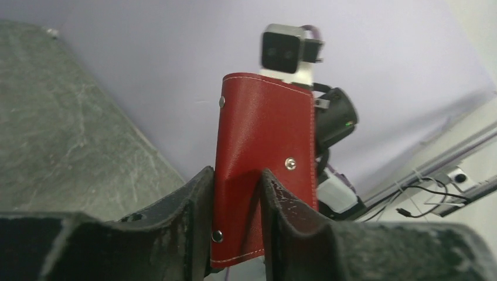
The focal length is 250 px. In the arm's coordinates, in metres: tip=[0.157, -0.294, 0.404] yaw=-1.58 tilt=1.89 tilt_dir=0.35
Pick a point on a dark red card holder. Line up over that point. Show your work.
Dark red card holder: pixel (266, 115)
Spot straight below the gripper: (237, 171)
Offset right in the image ~ -0.009 m (as if seen from straight overhead; perspective puts the point's pixel right of the landing spot)
Offset up in the image ~ 0.017 m
Image right, in the arm's axes = (cos(yaw), sin(yaw)) = (cos(-1.58), sin(-1.58)) = (-0.009, -1.000)
Image up, in the arm's axes = (-sin(yaw), cos(yaw)) = (1.000, -0.009)
Move = offset right * image right + offset up * image up = -0.009 * (-0.009, -1.000) + 0.017 * (1.000, -0.009) = (0.017, 0.009) m
Goal = tip + move = (0.157, -0.294) + (0.017, 0.009) = (0.174, -0.285) m
Length of the move = sqrt(0.017**2 + 0.009**2) = 0.019 m
Lined up already (within 0.02 m)? 0.019 < 0.02, so yes
